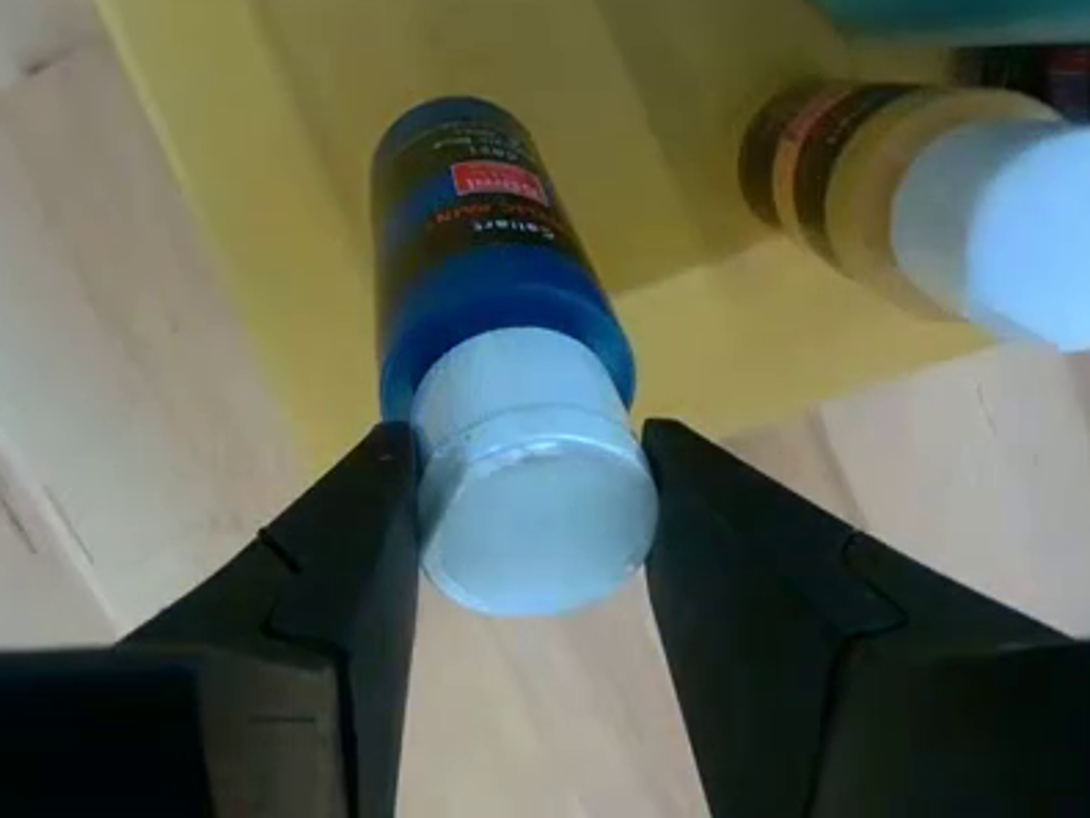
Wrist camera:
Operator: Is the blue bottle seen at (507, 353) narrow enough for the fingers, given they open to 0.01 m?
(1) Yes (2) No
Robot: 2
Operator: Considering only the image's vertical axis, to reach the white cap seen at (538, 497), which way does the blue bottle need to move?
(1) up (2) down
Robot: 2
